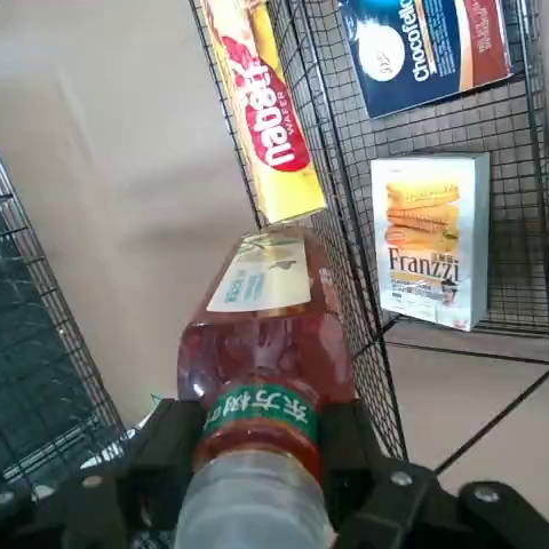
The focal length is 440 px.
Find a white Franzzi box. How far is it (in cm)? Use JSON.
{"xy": [434, 236], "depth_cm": 39.5}
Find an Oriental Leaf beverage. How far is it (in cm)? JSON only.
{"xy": [264, 332], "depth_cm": 15.0}
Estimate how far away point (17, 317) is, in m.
1.485
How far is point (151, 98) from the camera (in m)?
0.673
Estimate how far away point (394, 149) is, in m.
0.436
